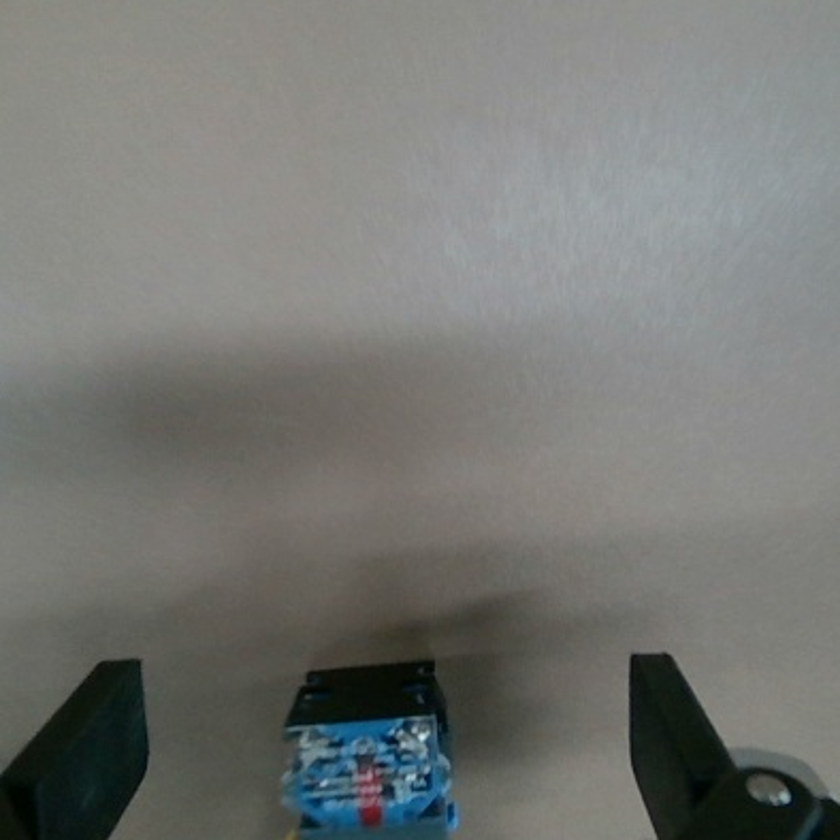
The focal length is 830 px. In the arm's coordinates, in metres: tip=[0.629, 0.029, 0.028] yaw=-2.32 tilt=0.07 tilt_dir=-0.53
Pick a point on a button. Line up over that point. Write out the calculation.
Button: at (367, 757)
Going straight down, the gripper lands at: (398, 607)
Gap right in the picture ≈ -0.005 m
Gap up in the picture ≈ -0.024 m
Picture right, in the arm's axes = (cos(yaw), sin(yaw)) = (cos(-2.32), sin(-2.32)) = (-0.681, -0.732)
Picture up, in the arm's axes = (-sin(yaw), cos(yaw)) = (0.732, -0.681)
Move = gap right * picture right + gap up * picture up = -0.005 * (-0.681, -0.732) + (-0.024) * (0.732, -0.681) = (-0.014, 0.020) m
Target = tip + move = (0.629, 0.029) + (-0.014, 0.020) = (0.615, 0.049) m
Length of the move = sqrt((-0.014)^2 + 0.020^2) = 0.024 m
Lined up before moving (within 0.02 m)? 0.024 >= 0.02, so no
